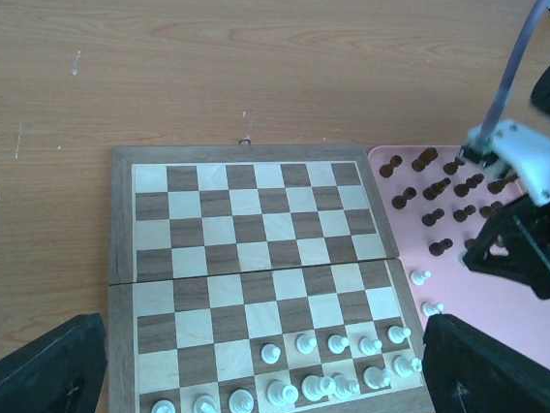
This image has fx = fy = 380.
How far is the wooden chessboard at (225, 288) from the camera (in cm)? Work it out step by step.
Real size ≈ 28.4 cm
Opposite edges: (111, 289), (407, 287)
Apparent size = √((407 − 111)² + (289 − 287)²) = 296 px
Distance from the camera = focal length × real size ÷ apparent size = 380 × 28.4 ÷ 296 = 36.5 cm
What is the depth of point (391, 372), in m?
0.342
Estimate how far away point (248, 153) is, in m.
0.418
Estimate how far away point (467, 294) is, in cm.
42.2
